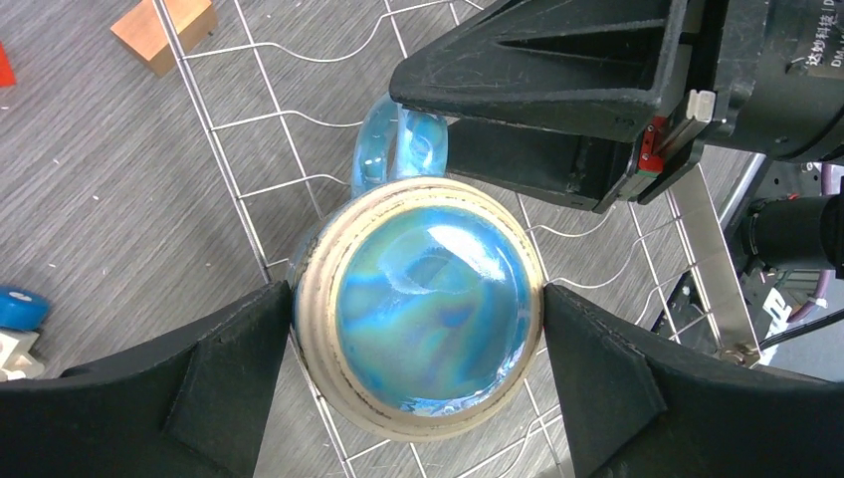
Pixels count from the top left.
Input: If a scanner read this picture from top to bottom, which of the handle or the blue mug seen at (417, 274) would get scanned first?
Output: The handle
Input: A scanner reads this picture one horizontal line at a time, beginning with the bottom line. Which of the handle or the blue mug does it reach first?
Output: The blue mug
